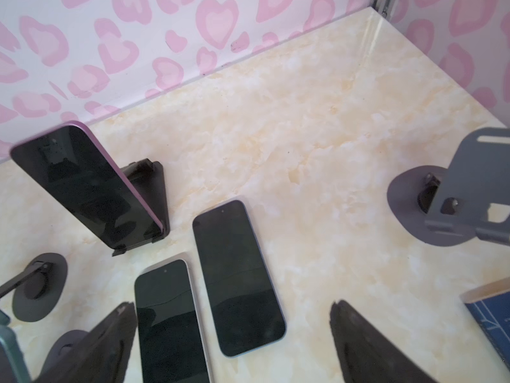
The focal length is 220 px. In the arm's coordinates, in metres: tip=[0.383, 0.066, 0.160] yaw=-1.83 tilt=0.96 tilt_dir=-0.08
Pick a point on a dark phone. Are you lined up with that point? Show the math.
Dark phone: pixel (249, 320)
Going straight down, the gripper lands at: (264, 311)
Offset right in the picture ≈ -0.016 m
Offset up in the picture ≈ -0.008 m
Picture right, in the arm's axes = (cos(yaw), sin(yaw)) = (cos(-1.83), sin(-1.83)) = (-0.256, -0.967)
Picture up, in the arm's axes = (-sin(yaw), cos(yaw)) = (0.967, -0.256)
Move = offset right · picture right + offset up · picture up = -0.016 · (-0.256, -0.967) + (-0.008) · (0.967, -0.256) = (-0.004, 0.018) m
New position = tip + move = (0.383, 0.066) + (-0.004, 0.018) = (0.379, 0.084) m
Distance to move = √((-0.004)² + 0.018²) = 0.018 m
Lined up (within 0.02 m)? 0.018 < 0.02, so yes
